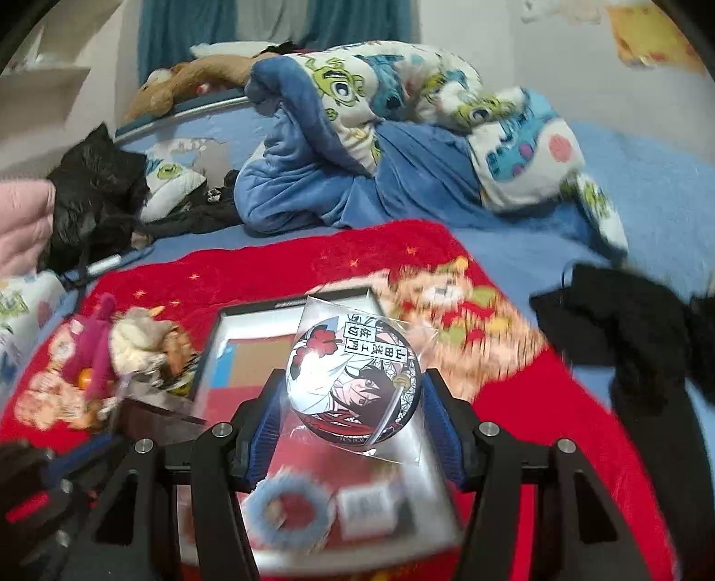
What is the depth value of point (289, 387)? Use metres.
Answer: 0.104 metres
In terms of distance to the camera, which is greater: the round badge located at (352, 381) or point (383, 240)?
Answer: point (383, 240)
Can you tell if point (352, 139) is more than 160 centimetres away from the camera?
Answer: no
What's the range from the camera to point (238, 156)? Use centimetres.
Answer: 104.0 centimetres
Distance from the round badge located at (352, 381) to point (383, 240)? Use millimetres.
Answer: 510 millimetres
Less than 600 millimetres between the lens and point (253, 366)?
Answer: yes
